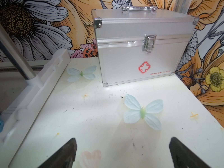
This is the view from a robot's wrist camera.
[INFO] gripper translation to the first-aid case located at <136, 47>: 32mm right, 66mm up and 192mm forward.
